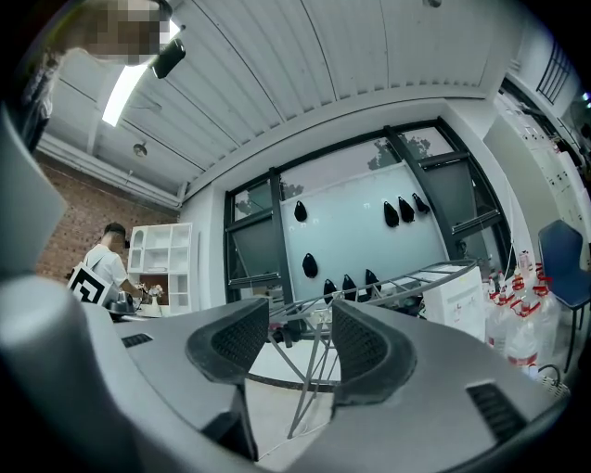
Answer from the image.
Pixel (196, 147): less than 0.8 m from camera?
Answer:
no
Pixel (172, 298): less than 3 m from camera?
Answer:
yes
Pixel (213, 147): less than 3 m from camera?
Answer:
yes
Pixel (322, 241): less than 3 m from camera?
Answer:
yes
Pixel (273, 149): less than 0.7 m from camera?
Answer:
no
Pixel (344, 229): less than 1.9 m from camera?
Answer:
yes
